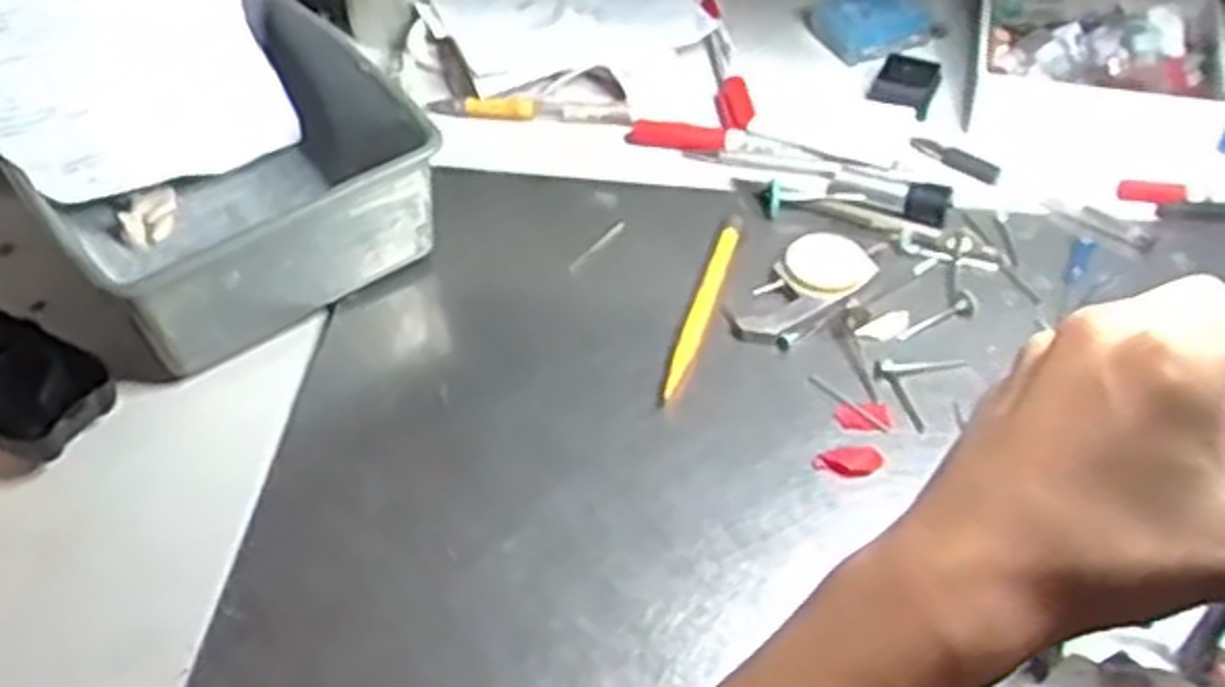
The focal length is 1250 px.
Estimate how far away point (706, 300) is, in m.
0.553
